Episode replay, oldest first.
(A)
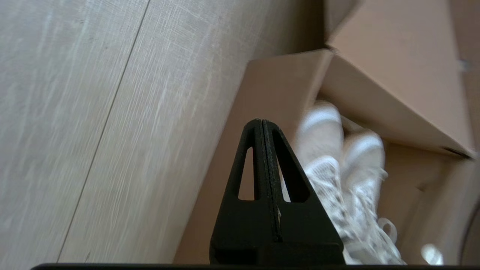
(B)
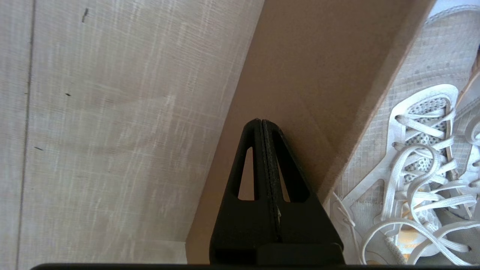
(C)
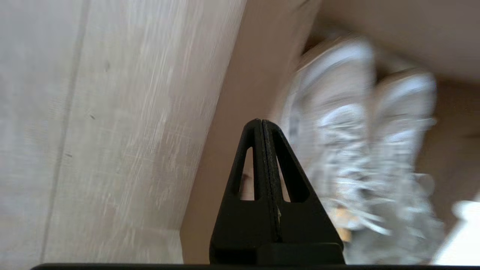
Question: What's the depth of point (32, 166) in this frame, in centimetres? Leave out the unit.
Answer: 26.8

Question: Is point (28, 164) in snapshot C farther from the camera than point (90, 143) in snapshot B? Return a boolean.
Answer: True

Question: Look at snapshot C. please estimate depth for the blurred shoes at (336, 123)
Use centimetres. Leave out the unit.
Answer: 23.8

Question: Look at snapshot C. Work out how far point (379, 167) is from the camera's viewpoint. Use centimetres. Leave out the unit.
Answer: 27.1

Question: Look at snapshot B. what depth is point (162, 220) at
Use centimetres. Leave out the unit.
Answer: 27.6

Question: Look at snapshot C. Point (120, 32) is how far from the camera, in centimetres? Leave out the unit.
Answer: 25.2

